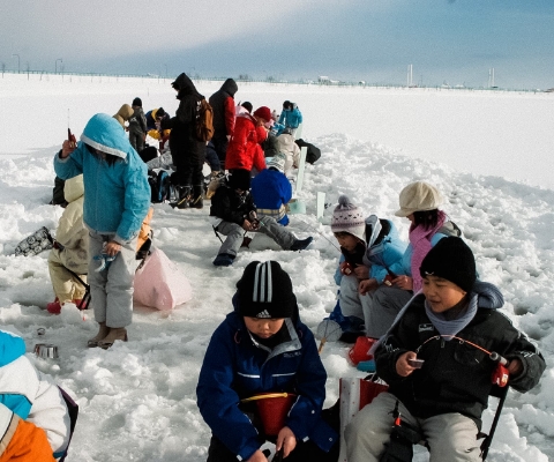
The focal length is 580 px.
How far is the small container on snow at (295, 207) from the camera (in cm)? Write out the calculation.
Edge pixels: (286, 208), (306, 208)
True size ≈ 29.2 cm
Size in the image = 306 - 286 = 20 px
Distance from the camera = focal length × true size / size in the image = 580 × 29.2 / 20 = 846.8 cm
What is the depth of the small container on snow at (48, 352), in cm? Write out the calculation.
Edge pixels: (34, 351), (58, 351)
True size ≈ 17.5 cm
Size in the image = 58 - 34 = 24 px
Distance from the camera = focal length × true size / size in the image = 580 × 17.5 / 24 = 422.9 cm
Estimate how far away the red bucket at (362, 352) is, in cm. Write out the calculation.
Edge pixels: (376, 340), (353, 365)
True size ≈ 25.1 cm
Size in the image = √((376 - 353)² + (365 - 340)²) = 34 px
Distance from the camera = focal length × true size / size in the image = 580 × 25.1 / 34 = 428.2 cm
